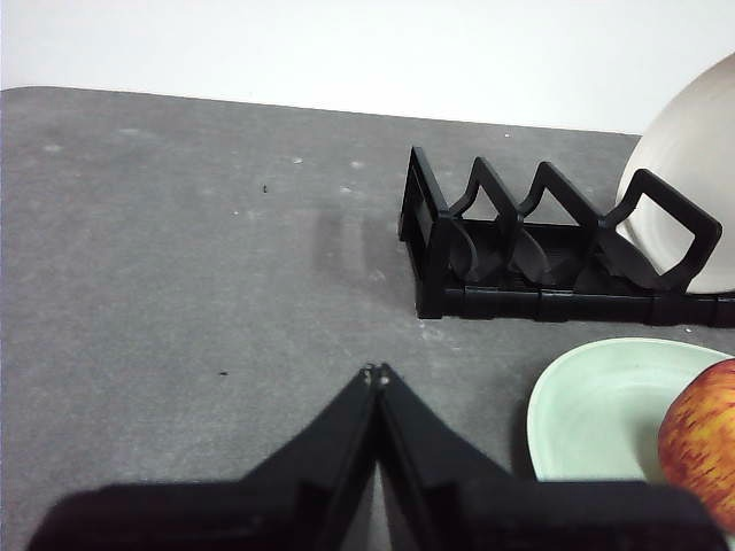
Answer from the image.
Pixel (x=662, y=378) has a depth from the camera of 30.6 centimeters.
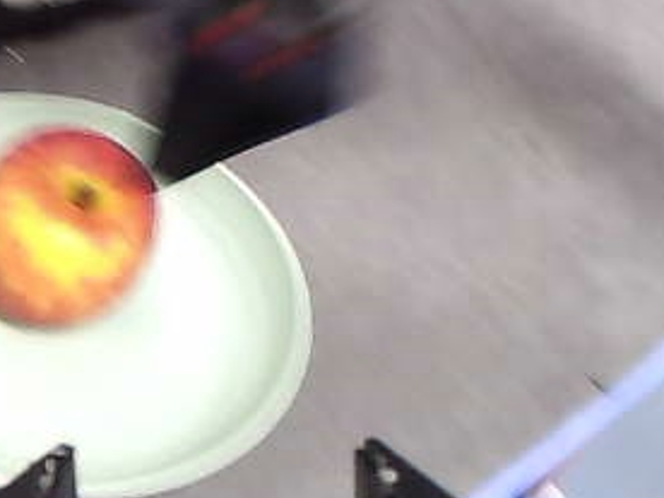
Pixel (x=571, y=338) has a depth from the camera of 53.5 centimeters.
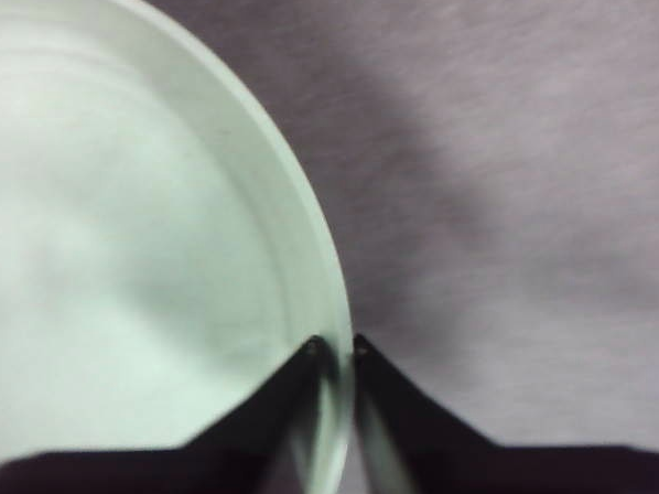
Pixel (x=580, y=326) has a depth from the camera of 14.3 centimeters.
